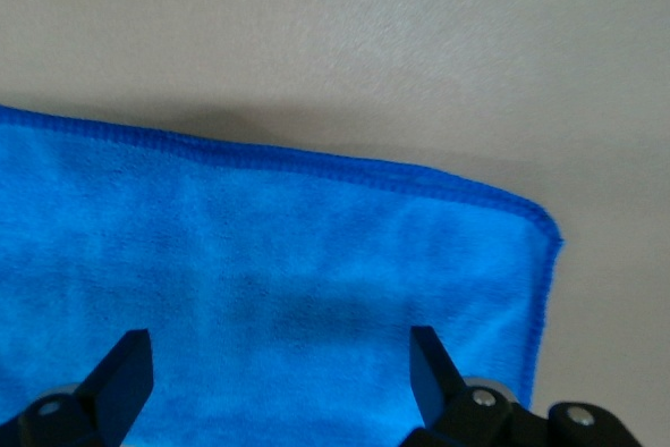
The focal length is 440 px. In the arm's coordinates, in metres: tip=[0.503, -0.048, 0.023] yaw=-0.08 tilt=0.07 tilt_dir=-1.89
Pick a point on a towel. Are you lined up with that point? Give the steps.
Towel: at (278, 270)
Where the gripper would land: (285, 304)
Gap right in the image ~ -0.002 m
Gap up in the image ~ 0.016 m
Image right, in the arm's axes = (cos(yaw), sin(yaw)) = (cos(-0.08), sin(-0.08)) = (0.997, -0.080)
Image up, in the arm's axes = (-sin(yaw), cos(yaw)) = (0.080, 0.997)
Move = gap right * image right + gap up * image up = -0.002 * (0.997, -0.080) + 0.016 * (0.080, 0.997) = (-0.001, 0.016) m
Goal = tip + move = (0.503, -0.048) + (-0.001, 0.016) = (0.502, -0.032) m
Distance to move = sqrt((-0.001)**2 + 0.016**2) = 0.016 m
Lined up (within 0.02 m)? 0.016 < 0.02, so yes
